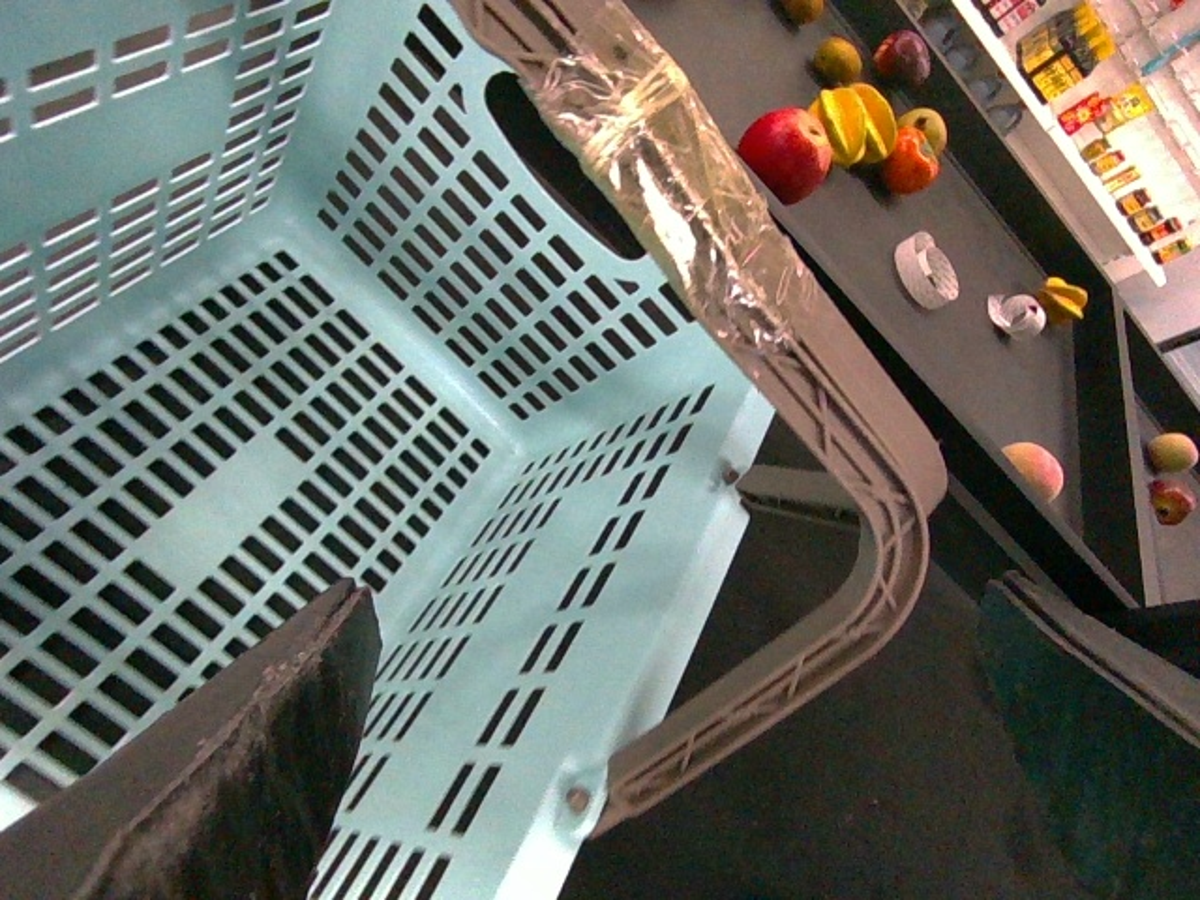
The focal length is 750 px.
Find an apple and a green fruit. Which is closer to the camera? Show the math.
Apple: pixel (784, 149), depth: about 78.5 cm
Green fruit: pixel (839, 64), depth: about 102.1 cm
Compare the depths: 78.5 < 102.1
Answer: apple
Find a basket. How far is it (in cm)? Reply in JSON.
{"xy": [319, 342], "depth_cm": 42.5}
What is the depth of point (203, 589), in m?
0.346
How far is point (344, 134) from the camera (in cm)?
39.0
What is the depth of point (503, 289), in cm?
41.9
